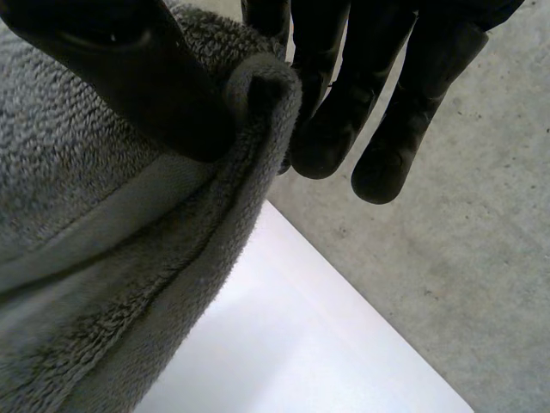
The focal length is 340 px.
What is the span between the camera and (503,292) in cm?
59.5

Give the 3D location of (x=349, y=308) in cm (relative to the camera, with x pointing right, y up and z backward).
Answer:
(15.0, -20.3, -65.7)

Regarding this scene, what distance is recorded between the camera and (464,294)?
627mm

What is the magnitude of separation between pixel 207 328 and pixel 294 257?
29.1 centimetres

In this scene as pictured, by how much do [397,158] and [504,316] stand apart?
25.80 inches

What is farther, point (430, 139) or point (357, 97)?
point (430, 139)

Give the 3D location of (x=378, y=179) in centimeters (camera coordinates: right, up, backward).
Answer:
(3.3, 0.8, -10.6)

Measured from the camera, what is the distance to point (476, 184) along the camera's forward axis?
59.6 centimetres

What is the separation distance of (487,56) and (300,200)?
43.5 centimetres

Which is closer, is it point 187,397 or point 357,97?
point 357,97

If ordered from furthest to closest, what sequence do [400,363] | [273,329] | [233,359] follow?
[400,363] > [273,329] > [233,359]

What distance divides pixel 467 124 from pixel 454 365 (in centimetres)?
45.6

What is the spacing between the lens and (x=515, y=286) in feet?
1.919

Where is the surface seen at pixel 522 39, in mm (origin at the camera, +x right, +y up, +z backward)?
(402, 264, -539)

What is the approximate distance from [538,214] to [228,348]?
54.0 cm

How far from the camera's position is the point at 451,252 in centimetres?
62.9

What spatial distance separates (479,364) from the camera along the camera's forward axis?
2.060 ft

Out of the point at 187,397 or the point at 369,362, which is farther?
the point at 369,362

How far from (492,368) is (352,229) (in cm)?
35.8

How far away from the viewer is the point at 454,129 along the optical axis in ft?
1.975

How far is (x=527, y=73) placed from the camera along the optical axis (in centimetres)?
54.1

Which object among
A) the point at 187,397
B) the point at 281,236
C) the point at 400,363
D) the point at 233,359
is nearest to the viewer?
the point at 187,397

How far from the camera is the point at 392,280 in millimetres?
690
